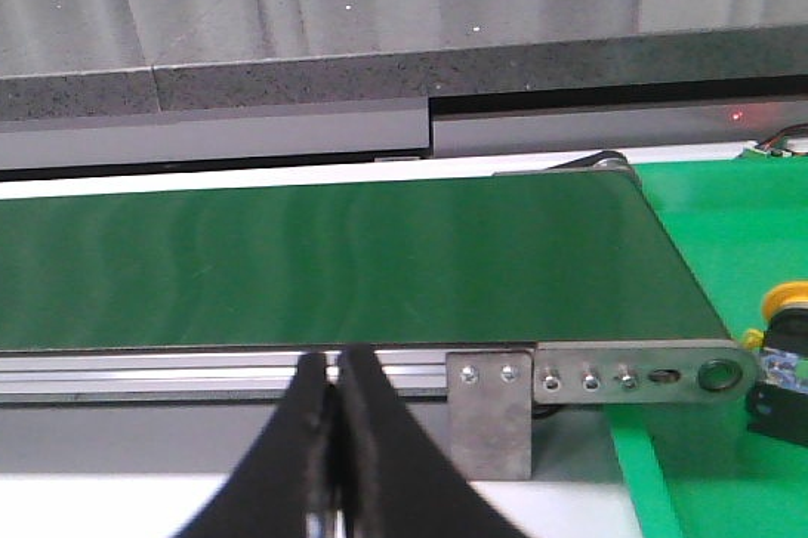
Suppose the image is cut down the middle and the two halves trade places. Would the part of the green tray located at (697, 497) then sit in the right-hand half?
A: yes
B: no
B: no
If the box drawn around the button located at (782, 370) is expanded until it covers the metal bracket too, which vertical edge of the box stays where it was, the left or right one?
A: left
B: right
B: right
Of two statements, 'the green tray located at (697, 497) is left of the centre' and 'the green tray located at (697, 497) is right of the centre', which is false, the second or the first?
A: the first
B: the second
A: the first
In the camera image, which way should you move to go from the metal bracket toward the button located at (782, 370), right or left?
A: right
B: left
A: right
